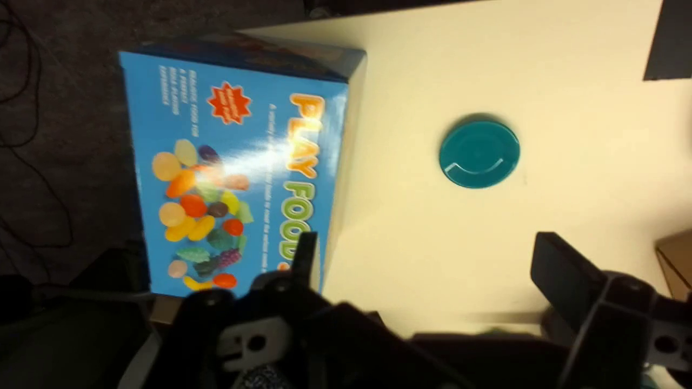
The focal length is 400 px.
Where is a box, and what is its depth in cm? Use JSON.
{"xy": [244, 107], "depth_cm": 36.2}
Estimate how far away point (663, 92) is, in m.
0.457
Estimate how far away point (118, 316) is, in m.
1.390
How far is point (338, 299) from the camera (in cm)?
69.1
